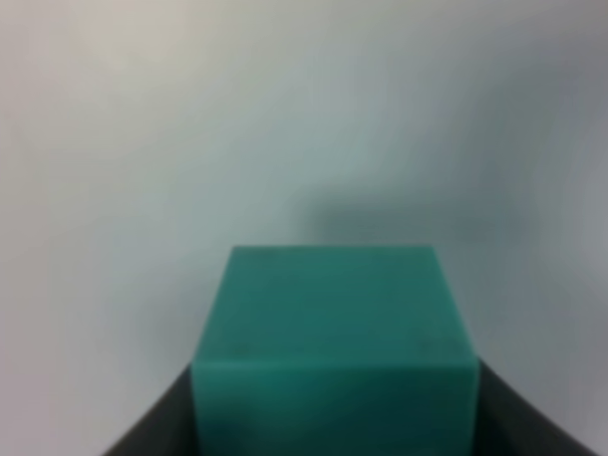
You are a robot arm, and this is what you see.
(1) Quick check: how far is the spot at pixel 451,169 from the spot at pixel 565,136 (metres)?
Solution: 0.031
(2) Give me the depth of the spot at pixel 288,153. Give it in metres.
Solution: 0.158
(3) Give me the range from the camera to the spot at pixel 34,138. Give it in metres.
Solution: 0.154
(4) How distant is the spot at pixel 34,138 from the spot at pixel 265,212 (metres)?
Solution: 0.061
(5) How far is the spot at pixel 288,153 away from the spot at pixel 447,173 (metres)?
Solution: 0.043
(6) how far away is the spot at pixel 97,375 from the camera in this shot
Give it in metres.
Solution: 0.178
